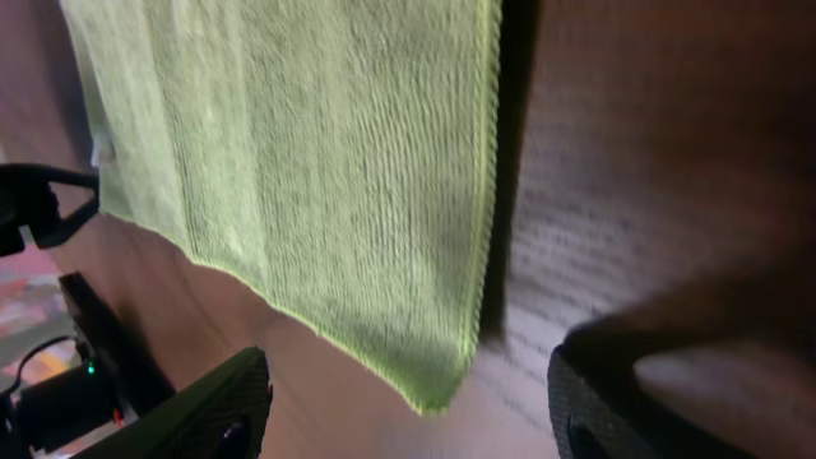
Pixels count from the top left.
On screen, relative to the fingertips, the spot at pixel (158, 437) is lower.
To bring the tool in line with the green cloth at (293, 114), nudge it left.
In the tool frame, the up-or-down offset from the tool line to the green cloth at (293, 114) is 5 centimeters up.
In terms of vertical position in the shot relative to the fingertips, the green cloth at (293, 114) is further up.
